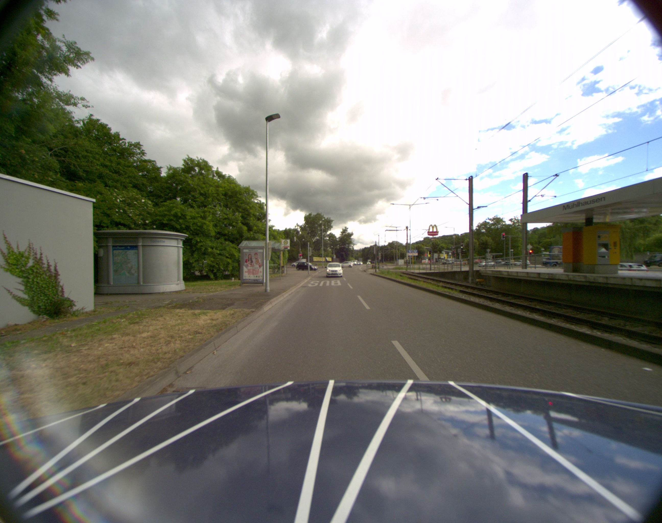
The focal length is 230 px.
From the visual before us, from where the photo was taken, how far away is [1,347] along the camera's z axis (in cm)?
458

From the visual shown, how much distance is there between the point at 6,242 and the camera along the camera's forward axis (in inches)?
206

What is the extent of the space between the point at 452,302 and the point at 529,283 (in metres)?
5.37

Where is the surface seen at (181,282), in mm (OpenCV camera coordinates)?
(-7638, 948, 11741)

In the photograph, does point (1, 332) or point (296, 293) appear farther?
point (296, 293)

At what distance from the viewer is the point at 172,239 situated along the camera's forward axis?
36.1ft

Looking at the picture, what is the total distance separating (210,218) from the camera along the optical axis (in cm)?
1823

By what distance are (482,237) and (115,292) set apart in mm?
88416

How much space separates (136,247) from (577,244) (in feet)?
63.6

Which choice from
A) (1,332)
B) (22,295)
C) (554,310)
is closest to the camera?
(1,332)

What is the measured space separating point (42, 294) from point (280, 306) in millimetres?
6217

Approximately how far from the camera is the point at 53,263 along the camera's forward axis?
613cm

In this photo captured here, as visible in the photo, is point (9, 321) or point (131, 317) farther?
point (131, 317)

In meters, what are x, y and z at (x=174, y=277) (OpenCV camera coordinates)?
(-7.63, 0.63, 11.20)

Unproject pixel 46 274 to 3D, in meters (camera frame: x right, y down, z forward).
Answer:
(-7.35, 0.27, 5.98)

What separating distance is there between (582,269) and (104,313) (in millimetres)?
18520

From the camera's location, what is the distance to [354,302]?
31.3 feet

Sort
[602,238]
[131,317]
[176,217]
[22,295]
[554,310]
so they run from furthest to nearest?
1. [176,217]
2. [602,238]
3. [554,310]
4. [131,317]
5. [22,295]

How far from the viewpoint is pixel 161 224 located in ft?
54.2

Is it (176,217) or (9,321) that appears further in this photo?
(176,217)

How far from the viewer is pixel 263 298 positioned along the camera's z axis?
32.5ft

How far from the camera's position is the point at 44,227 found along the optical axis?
5940 mm

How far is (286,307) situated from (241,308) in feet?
5.19
